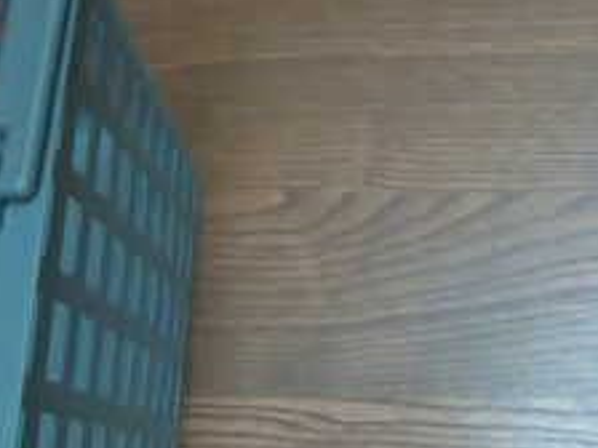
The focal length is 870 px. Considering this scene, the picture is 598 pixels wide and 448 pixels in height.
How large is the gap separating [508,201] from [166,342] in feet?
0.686

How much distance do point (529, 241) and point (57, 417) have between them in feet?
0.972

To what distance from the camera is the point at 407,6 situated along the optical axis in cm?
55.1

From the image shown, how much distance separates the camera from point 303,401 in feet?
1.595

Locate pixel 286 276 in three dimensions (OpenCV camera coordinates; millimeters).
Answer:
(-5, 31, 511)

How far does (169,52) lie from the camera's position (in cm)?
57.4

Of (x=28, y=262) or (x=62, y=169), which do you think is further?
(x=62, y=169)

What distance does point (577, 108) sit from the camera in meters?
0.507

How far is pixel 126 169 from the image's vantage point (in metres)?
0.369

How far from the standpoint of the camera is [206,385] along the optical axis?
500 mm

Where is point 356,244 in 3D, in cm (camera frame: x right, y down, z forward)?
(3.5, 1.2, 50.9)

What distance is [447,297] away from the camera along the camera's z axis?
0.488 m

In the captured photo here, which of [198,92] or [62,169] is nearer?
[62,169]

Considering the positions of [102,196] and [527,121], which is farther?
[527,121]

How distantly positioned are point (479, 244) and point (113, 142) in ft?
0.755

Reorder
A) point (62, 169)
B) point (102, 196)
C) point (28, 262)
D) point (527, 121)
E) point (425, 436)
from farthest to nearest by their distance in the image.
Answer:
point (527, 121) > point (425, 436) > point (102, 196) > point (62, 169) > point (28, 262)

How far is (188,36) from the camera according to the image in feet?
1.887

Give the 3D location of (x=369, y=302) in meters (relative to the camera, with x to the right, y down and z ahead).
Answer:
(0.042, 0.045, 0.496)

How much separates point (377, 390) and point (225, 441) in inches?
3.51

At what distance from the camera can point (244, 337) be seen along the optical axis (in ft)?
1.657

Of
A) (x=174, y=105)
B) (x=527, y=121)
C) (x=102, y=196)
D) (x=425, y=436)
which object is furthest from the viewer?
(x=174, y=105)

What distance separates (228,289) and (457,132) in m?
0.165

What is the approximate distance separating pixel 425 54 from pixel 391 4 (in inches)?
1.70
